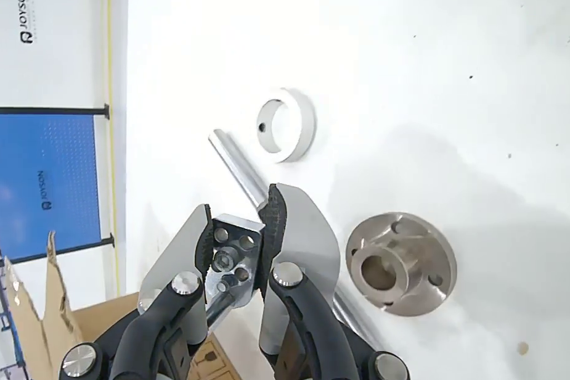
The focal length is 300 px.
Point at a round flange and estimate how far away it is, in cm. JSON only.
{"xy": [400, 261], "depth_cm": 13.7}
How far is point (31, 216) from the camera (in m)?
2.731
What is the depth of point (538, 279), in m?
0.111
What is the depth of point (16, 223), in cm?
267.5
